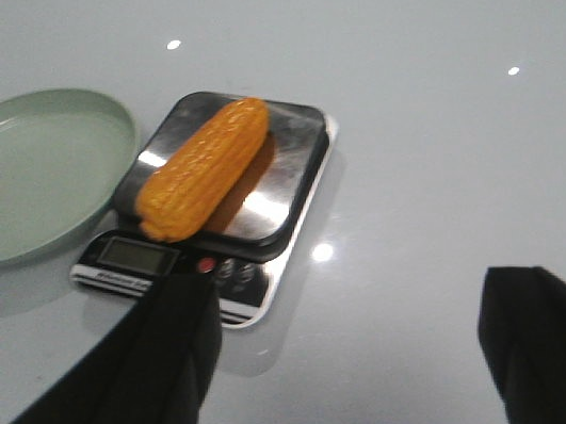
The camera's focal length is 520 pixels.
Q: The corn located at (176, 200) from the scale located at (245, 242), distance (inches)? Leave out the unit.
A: 2.1
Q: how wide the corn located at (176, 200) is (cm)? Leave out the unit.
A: 4.4
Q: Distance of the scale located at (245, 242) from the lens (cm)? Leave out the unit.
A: 35.6
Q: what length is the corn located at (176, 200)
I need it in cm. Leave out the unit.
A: 12.6
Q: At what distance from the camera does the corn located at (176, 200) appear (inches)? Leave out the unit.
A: 13.1
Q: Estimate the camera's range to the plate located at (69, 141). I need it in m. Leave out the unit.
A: 0.478
